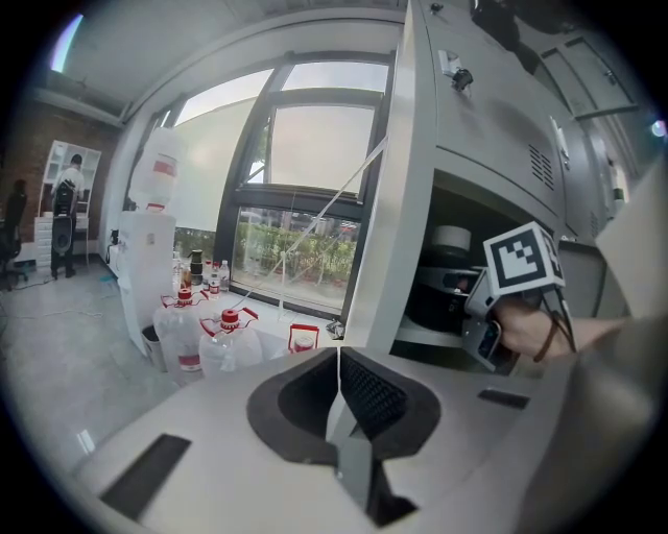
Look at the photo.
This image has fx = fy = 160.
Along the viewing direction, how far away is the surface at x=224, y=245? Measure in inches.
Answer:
Roughly 36.4in.
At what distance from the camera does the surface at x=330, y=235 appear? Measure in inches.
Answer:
It's roughly 35.2in from the lens.
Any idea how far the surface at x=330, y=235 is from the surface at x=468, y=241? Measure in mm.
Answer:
Close to 744mm.
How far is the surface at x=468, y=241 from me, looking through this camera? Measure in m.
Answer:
Its depth is about 0.209m.
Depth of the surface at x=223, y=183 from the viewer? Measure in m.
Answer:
It's about 0.913m away.
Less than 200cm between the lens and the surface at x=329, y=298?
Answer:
Yes
